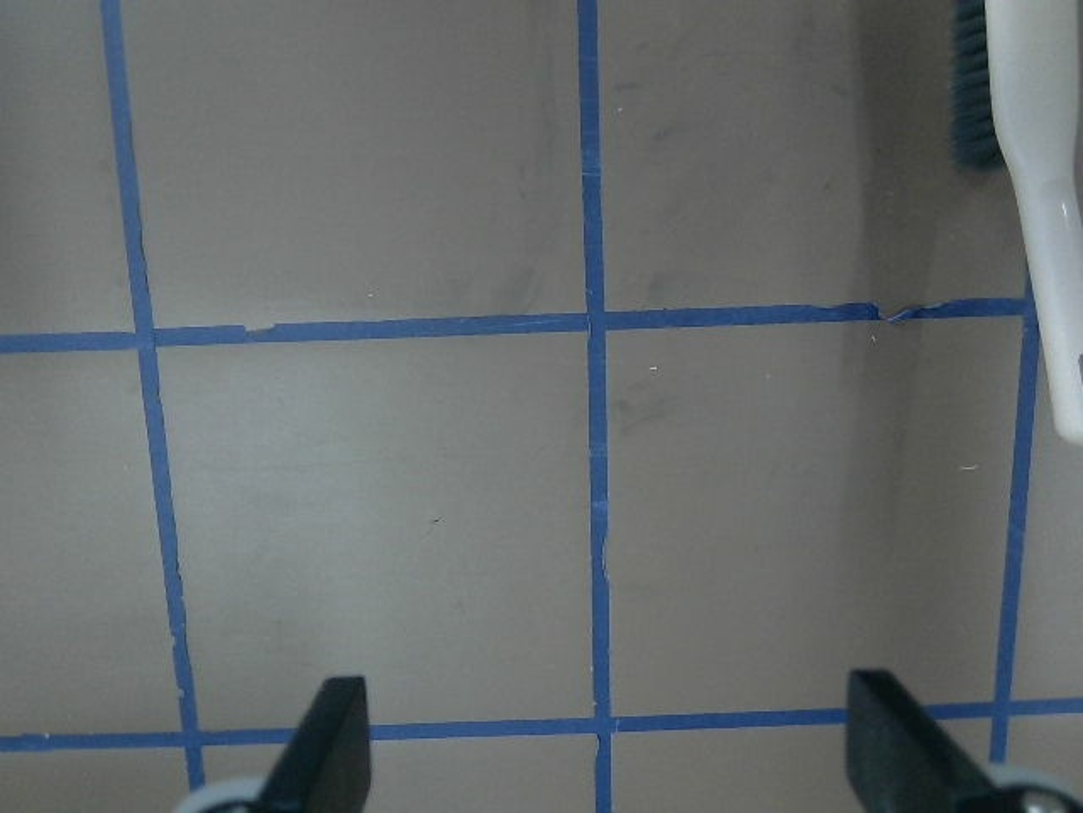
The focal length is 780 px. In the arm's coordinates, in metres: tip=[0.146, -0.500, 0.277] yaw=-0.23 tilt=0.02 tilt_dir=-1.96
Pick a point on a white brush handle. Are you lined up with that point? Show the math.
White brush handle: pixel (1033, 33)
Spot straight below the gripper: (569, 454)
Error right in the image ≈ 0.210 m
Error up in the image ≈ 0.199 m
Image right, in the arm's axes = (cos(yaw), sin(yaw)) = (cos(-0.23), sin(-0.23)) = (0.974, -0.228)
Image up, in the arm's axes = (-sin(yaw), cos(yaw)) = (0.228, 0.974)
Move = error right × image right + error up × image up = 0.210 × (0.974, -0.228) + 0.199 × (0.228, 0.974) = (0.250, 0.146) m
Target = tip + move = (0.146, -0.500) + (0.250, 0.146) = (0.396, -0.354) m
Length of the move = √(0.250² + 0.146²) = 0.290 m
Lined up (within 0.02 m)? 0.290 ≥ 0.02, so no
